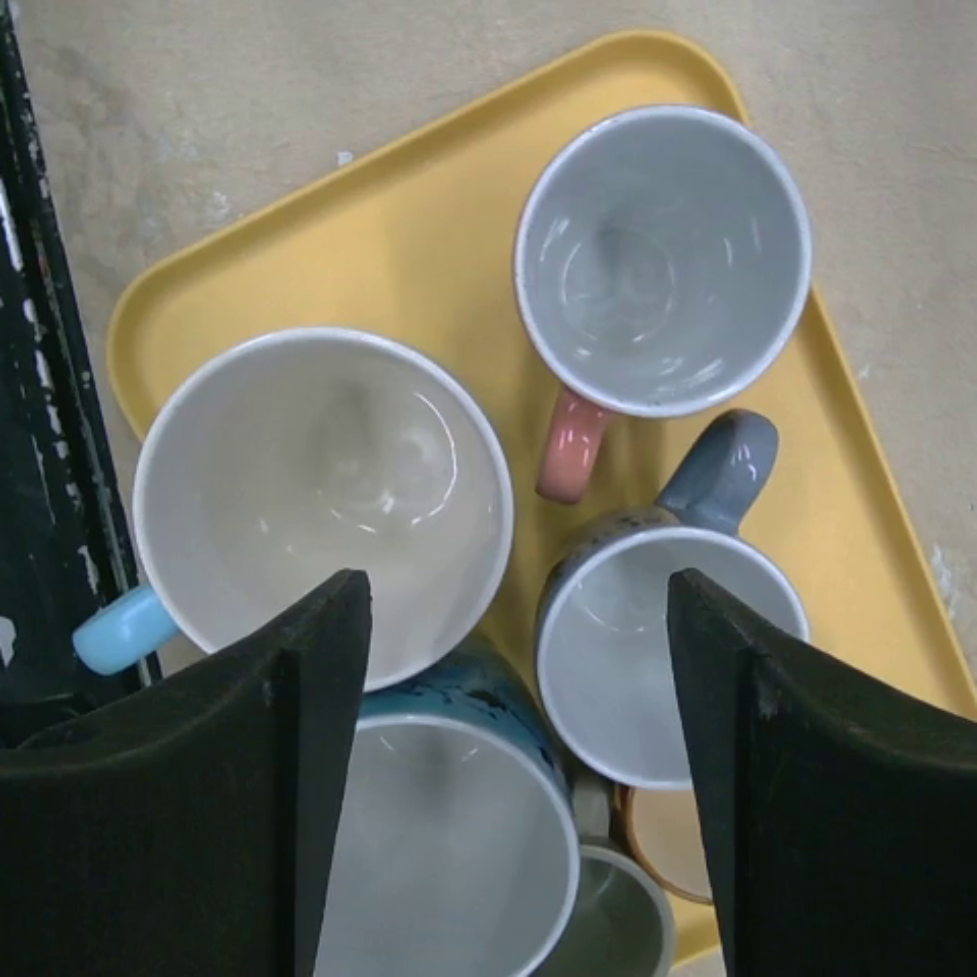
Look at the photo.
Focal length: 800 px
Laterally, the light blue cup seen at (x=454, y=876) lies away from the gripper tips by 2cm to the left.
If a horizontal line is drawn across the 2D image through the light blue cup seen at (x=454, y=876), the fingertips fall above it.
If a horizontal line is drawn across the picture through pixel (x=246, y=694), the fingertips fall above it.
